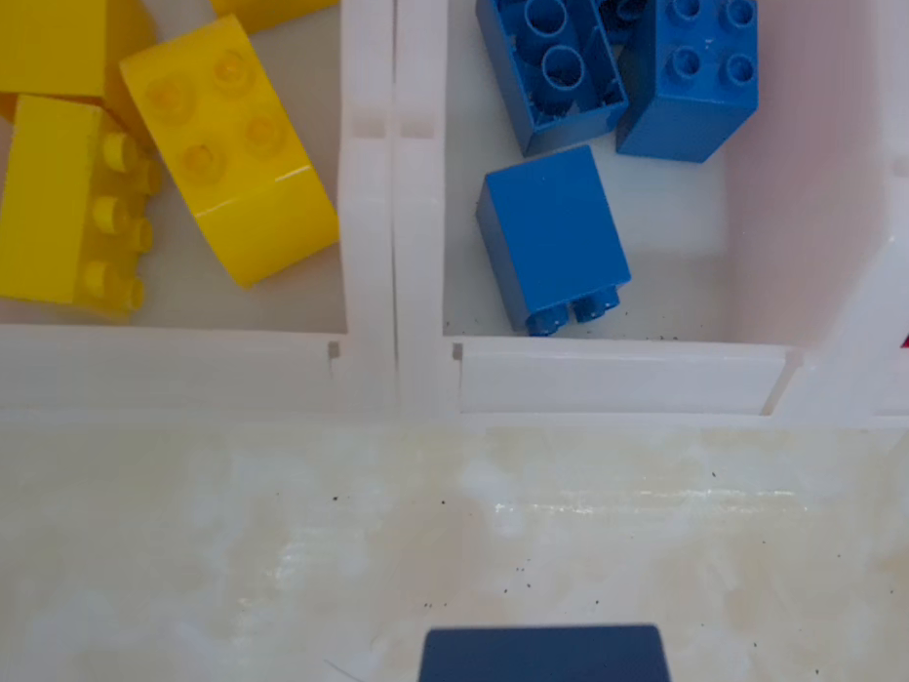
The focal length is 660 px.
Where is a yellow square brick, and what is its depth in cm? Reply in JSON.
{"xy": [84, 181], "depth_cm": 16.5}
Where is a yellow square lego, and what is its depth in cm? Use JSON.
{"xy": [208, 100], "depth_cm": 16.5}
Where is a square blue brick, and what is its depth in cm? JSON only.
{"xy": [689, 60], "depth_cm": 18.6}
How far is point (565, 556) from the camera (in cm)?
21.1
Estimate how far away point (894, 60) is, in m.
0.155
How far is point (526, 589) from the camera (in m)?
0.208
